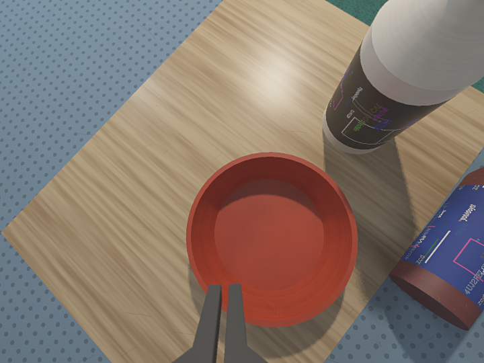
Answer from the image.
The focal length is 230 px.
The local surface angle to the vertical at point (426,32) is 33 deg.
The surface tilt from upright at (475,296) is 78 deg.
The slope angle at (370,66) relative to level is 90 deg.
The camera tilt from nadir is 12 deg.
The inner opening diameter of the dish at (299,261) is 13.4 cm.
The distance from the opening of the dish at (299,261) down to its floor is 3.4 cm.
